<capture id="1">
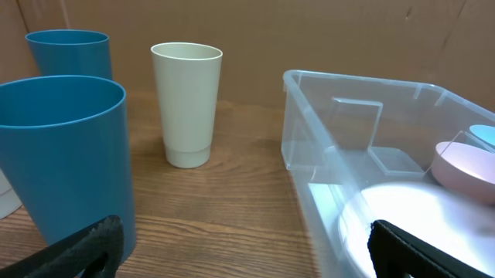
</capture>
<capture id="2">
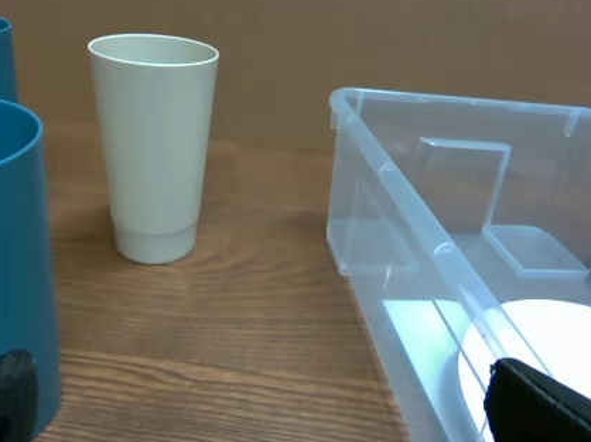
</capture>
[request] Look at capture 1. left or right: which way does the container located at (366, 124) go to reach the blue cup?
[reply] Left
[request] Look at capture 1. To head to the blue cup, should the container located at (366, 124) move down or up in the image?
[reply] Up
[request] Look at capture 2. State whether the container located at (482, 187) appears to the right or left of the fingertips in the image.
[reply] Right
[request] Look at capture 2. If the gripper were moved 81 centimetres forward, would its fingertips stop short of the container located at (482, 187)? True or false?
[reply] False
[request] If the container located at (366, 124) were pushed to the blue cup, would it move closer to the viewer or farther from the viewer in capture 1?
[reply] Closer
